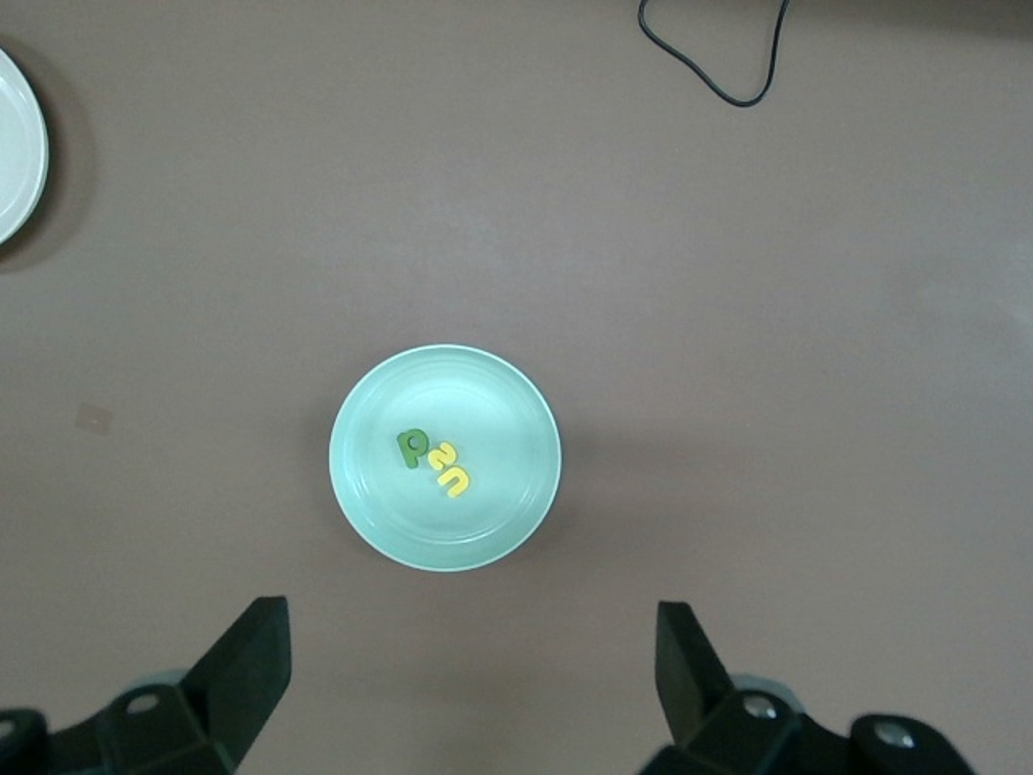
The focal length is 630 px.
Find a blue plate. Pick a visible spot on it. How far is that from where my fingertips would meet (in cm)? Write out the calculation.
Where the fingertips would meet: at (479, 617), depth: about 16.4 cm
Blue plate: at (446, 464), depth: about 55.6 cm
Ahead = object depth - fingertip depth = 55.6 - 16.4 = 39.2 cm
Right of the fingertips: about -5.5 cm
Down from the fingertips: about 0.6 cm
Straight-line distance = sqrt(ahead^2 + right^2 + down^2) = sqrt(39.2^2 + (-5.5)^2 + 0.6^2) = 39.6 cm
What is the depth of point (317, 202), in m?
0.536
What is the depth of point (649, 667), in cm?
58.9
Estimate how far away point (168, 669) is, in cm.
57.0
